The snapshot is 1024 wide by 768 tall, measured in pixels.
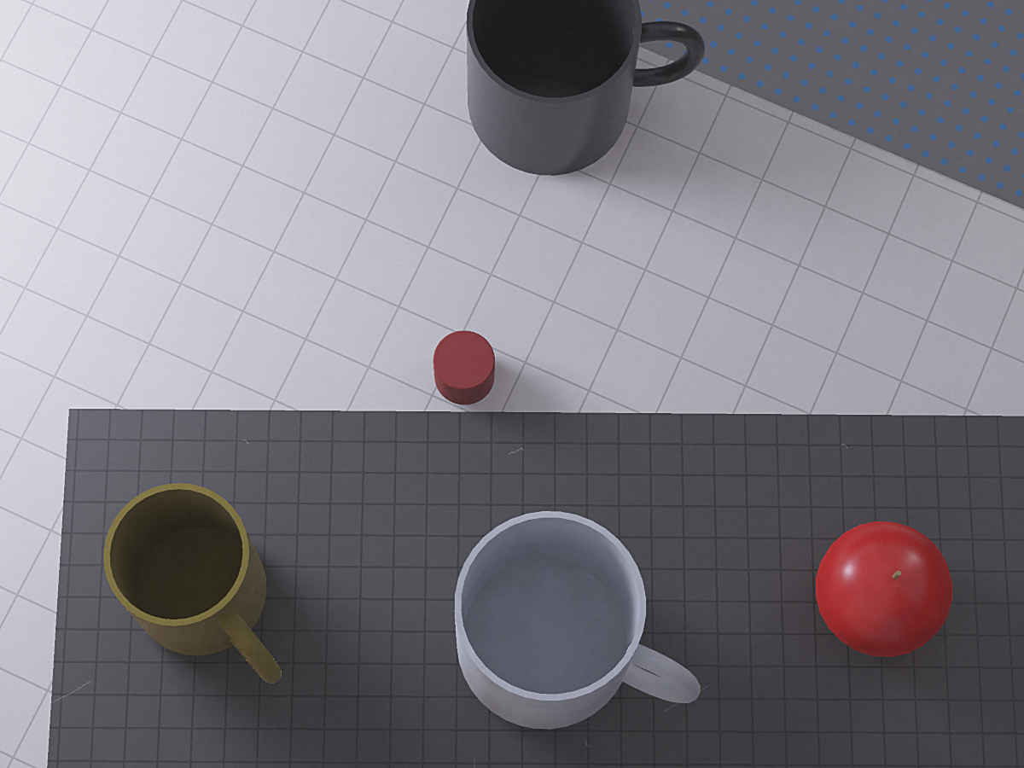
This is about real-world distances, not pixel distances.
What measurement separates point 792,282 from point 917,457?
11.6cm

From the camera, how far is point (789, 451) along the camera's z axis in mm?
1177

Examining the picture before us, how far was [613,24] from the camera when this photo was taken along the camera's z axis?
1194mm

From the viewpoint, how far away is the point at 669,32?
1149mm

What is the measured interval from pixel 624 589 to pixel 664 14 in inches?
50.29

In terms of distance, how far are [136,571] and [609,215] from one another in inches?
12.50

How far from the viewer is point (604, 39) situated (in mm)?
1223

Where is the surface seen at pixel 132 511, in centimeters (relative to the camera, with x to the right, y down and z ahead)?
(-18.3, 6.2, 107.7)

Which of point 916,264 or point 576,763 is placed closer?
point 576,763

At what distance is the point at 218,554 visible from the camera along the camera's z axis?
1154mm

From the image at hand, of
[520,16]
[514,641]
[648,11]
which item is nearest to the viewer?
[514,641]

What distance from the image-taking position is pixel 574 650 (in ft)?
3.749

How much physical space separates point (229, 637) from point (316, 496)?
3.61 inches

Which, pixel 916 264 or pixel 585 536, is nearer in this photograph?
pixel 585 536

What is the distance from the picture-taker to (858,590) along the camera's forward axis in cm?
109.8

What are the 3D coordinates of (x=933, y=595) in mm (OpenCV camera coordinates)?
(208, 104, 1099)

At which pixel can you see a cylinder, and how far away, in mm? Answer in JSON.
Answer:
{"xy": [464, 367], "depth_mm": 1155}

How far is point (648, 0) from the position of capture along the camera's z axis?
7.500 ft
